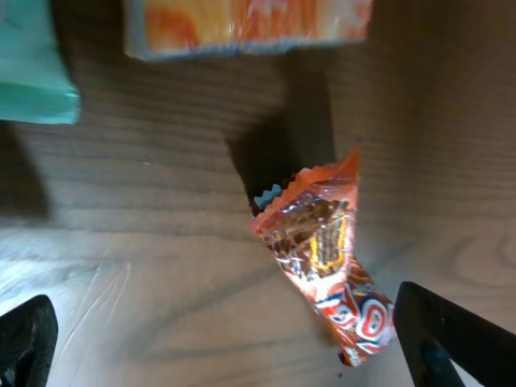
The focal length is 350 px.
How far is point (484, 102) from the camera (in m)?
0.204
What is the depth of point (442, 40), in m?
0.168
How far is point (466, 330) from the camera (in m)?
0.070
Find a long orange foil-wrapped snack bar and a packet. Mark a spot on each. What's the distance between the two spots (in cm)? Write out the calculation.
Long orange foil-wrapped snack bar: pixel (302, 226), depth ~ 13.6 cm
Packet: pixel (175, 27), depth ~ 8.6 cm
Offset in the image plane ~ 7.0 cm
Depth offset = 13.6 - 8.6 = 5.0 cm
Total distance = sqrt(offset in the image plane**2 + depth offset**2) = sqrt(7.0**2 + 5.0**2) = 8.6 cm
